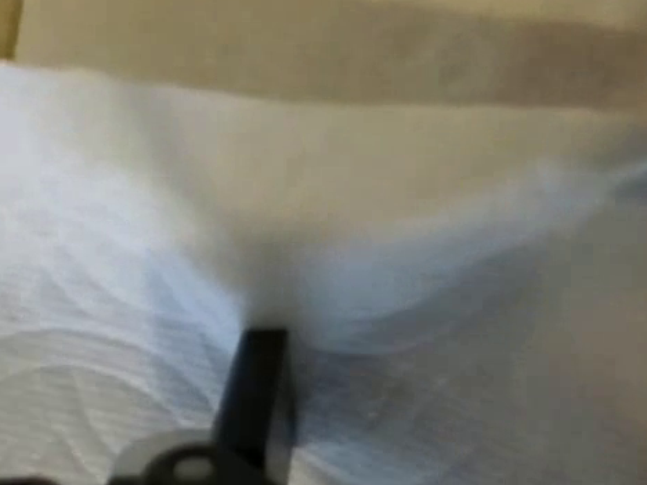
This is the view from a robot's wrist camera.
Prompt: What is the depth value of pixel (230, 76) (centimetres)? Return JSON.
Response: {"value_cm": 18.4}

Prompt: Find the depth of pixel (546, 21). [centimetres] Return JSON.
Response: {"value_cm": 17.5}

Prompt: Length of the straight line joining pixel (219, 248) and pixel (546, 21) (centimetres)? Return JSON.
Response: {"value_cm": 6.9}

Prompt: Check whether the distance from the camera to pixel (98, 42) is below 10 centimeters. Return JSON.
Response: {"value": false}

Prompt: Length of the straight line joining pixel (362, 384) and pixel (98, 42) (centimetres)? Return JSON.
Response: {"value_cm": 7.9}

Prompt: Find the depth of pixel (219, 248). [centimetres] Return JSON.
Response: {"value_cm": 16.4}

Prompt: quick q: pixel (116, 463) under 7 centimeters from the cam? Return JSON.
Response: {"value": false}

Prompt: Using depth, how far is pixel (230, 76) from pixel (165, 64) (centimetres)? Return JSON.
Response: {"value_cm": 1.2}

